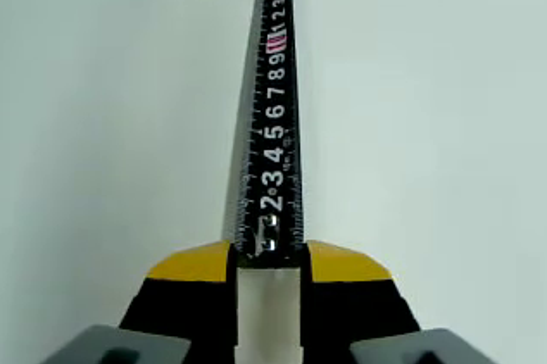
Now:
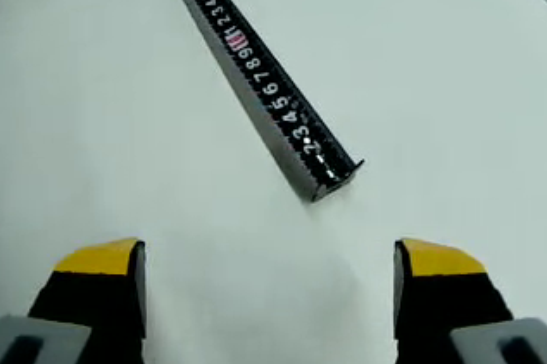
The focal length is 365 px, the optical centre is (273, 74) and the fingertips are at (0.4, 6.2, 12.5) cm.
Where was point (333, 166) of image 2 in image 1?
[281, 238]
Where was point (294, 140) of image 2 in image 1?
[256, 184]
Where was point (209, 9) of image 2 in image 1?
out of view
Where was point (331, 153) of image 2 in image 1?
[287, 222]
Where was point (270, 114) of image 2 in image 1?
[251, 141]
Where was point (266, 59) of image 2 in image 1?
[291, 74]
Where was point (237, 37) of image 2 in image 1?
[279, 37]
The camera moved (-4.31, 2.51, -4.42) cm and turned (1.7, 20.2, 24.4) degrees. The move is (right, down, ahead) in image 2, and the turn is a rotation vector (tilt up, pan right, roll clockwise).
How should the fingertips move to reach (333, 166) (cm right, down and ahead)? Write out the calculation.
Same point in image 1: (281, 238)
Lens distortion: noticeable, but triangulation still works here
Without the rotation = (281, 238) rotated by (-1.7, -20.2, -24.4) degrees = (225, 264)
Disparity in x = 225 - 333 = -108 px
Pixels from centre = 225 - 273 = -48 px
Depth = (focal length · move right - pixels from centre · move ahead) / disparity = (365 · (-4.31) - (-48) · (-4.42)) / (-108) = (-1573.15 - 212.16) / (-108) = -1785.31 / (-108) = 16.5 cm
Right of the camera ≈ 2.8 cm
Down from the camera ≈ 4.3 cm
Offset = (right, down, depth) - fingertips = (2.8, 4.3, 16.5) - (0.4, 6.2, 12.5) = (2.4, -1.9, 4.0) cm
Would the fingertips close on that exact spot? no
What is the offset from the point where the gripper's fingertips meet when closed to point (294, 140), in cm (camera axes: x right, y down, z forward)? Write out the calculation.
Same point in image 1: (256, 184)
Lens distortion: small
Without the rotation = (256, 184) rotated by (-1.7, -20.2, -24.4) degrees = (178, 228)
Disparity in x = 178 - 294 = -116 px
Pixels from centre = 178 - 273 = -95 px
Depth = (focal length · move right - pixels from centre · move ahead) / disparity = (365 · (-4.31) - (-95) · (-4.42)) / (-116) = (-1573.15 - 419.9) / (-116) = -1993.05 / (-116) = 17.2 cm
Right of the camera = (x - centre x) · depth / focal length = (294 - 273) · 17.2 / 365 = 1.0 cm
Down from the camera = (y - centre y) · depth / focal length = (140 - 74) · 17.2 / 365 = 3.1 cm
Offset = (right, down, depth) - fingertips = (1.0, 3.1, 17.2) - (0.4, 6.2, 12.5) = (0.6, -3.1, 4.7) cm
Would the fingertips close on that exact spot? no
